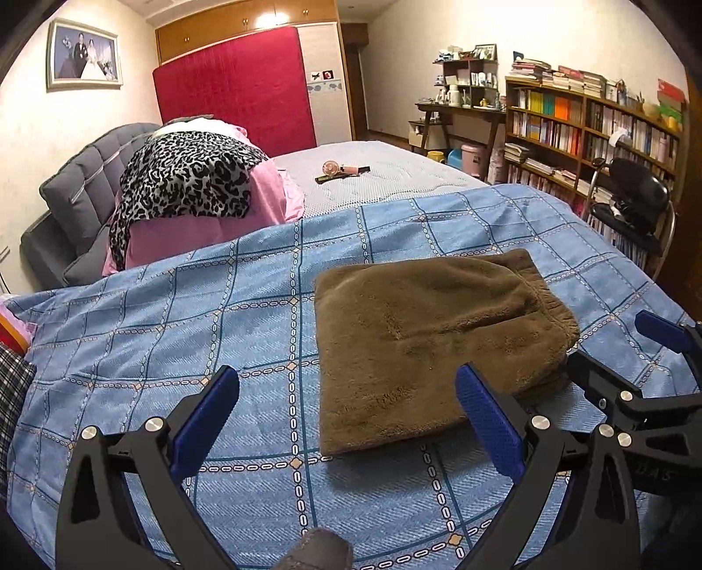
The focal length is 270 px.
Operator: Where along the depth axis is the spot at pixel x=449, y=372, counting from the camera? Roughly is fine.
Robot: 9 inches.
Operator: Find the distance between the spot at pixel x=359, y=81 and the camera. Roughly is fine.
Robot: 179 inches.
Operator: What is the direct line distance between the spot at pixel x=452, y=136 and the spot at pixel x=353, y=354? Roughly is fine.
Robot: 137 inches.
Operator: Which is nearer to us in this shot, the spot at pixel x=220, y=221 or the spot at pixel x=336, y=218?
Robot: The spot at pixel x=336, y=218.
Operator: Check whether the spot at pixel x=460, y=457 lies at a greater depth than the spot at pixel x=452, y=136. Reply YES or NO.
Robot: NO.
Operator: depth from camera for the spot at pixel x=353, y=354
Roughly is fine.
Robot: 10 inches.
